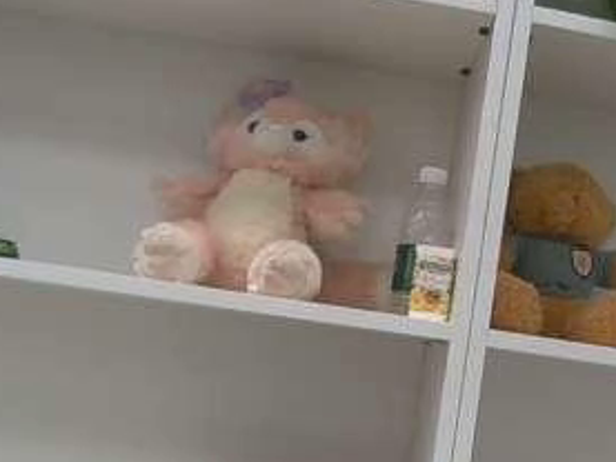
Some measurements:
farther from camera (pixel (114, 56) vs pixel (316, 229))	pixel (114, 56)
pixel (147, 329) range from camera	1.097 metres
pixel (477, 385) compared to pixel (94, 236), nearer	pixel (477, 385)
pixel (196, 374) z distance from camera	1.088 metres
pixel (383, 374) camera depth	1.079 metres
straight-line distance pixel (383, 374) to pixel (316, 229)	0.218 metres
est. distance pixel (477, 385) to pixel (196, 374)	0.388 metres
